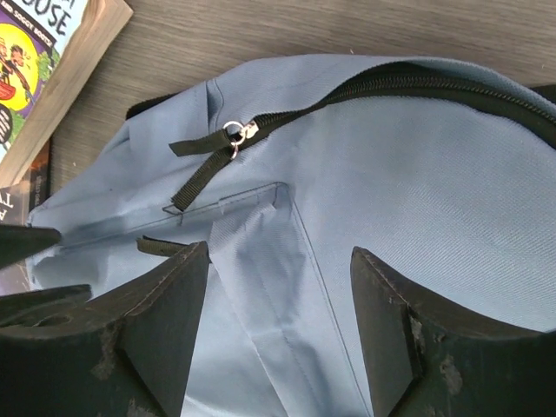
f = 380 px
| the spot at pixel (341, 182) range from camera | 20.6 cm |
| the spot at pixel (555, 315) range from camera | 17.3 cm |
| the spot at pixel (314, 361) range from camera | 28.6 cm |
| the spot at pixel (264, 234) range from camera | 22.1 cm |
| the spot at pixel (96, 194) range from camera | 26.0 cm |
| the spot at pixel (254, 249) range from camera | 22.1 cm |
